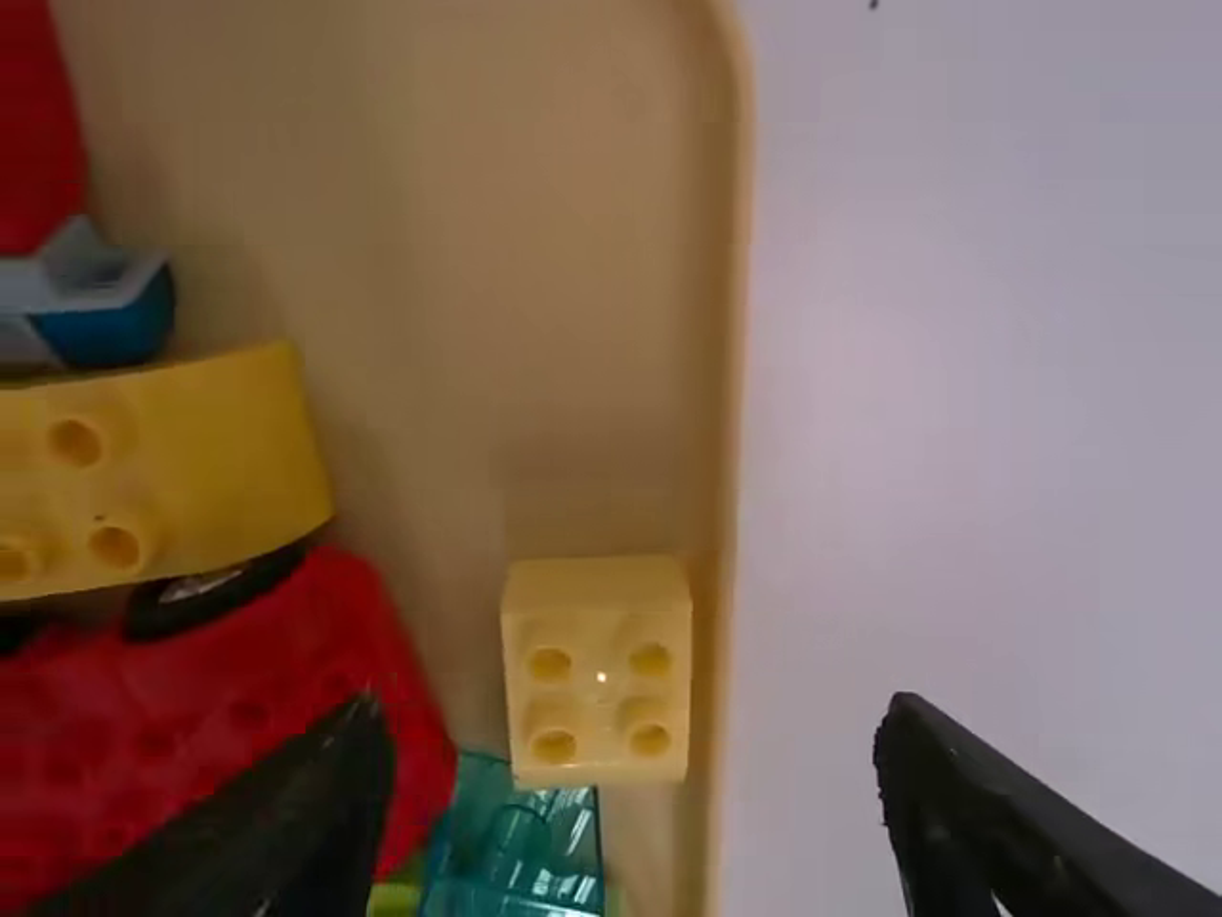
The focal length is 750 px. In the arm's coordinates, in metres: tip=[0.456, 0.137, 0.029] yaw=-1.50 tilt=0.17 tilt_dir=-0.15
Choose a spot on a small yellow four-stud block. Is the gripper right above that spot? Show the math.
Small yellow four-stud block: pixel (596, 671)
Spot straight below the gripper: (623, 615)
Gap right in the picture ≈ -0.005 m
Gap up in the picture ≈ -0.011 m
Picture right, in the arm's axes = (cos(yaw), sin(yaw)) = (cos(-1.50), sin(-1.50)) = (0.071, -0.997)
Picture up, in the arm's axes = (-sin(yaw), cos(yaw)) = (0.997, 0.071)
Move = gap right * picture right + gap up * picture up = -0.005 * (0.071, -0.997) + (-0.011) * (0.997, 0.071) = (-0.011, 0.004) m
New position = tip + move = (0.456, 0.137) + (-0.011, 0.004) = (0.445, 0.141) m
Length of the move = sqrt((-0.011)^2 + 0.004^2) = 0.012 m
Lined up (within 0.02 m)? 0.012 < 0.02, so yes
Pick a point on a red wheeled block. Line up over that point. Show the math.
Red wheeled block: pixel (212, 726)
Spot straight below the gripper: (623, 615)
Gap right in the picture ≈ -0.064 m
Gap up in the picture ≈ -0.011 m
Picture right, in the arm's axes = (cos(yaw), sin(yaw)) = (cos(-1.50), sin(-1.50)) = (0.071, -0.997)
Picture up, in the arm's axes = (-sin(yaw), cos(yaw)) = (0.997, 0.071)
Move = gap right * picture right + gap up * picture up = -0.064 * (0.071, -0.997) + (-0.011) * (0.997, 0.071) = (-0.016, 0.063) m
New position = tip + move = (0.456, 0.137) + (-0.016, 0.063) = (0.440, 0.200) m
Length of the move = sqrt((-0.016)^2 + 0.063^2) = 0.065 m
Already lined up (within 0.02 m)? 0.065 >= 0.02, so no
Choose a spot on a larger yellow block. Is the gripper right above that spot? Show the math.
Larger yellow block: pixel (151, 470)
Spot straight below the gripper: (623, 615)
Gap right in the picture ≈ -0.068 m
Gap up in the picture ≈ 0.029 m
Picture right, in the arm's axes = (cos(yaw), sin(yaw)) = (cos(-1.50), sin(-1.50)) = (0.071, -0.997)
Picture up, in the arm's axes = (-sin(yaw), cos(yaw)) = (0.997, 0.071)
Move = gap right * picture right + gap up * picture up = -0.068 * (0.071, -0.997) + 0.029 * (0.997, 0.071) = (0.024, 0.070) m
New position = tip + move = (0.456, 0.137) + (0.024, 0.070) = (0.480, 0.207) m
Length of the move = sqrt(0.024^2 + 0.070^2) = 0.074 m
Lined up (within 0.02 m)? 0.074 >= 0.02, so no
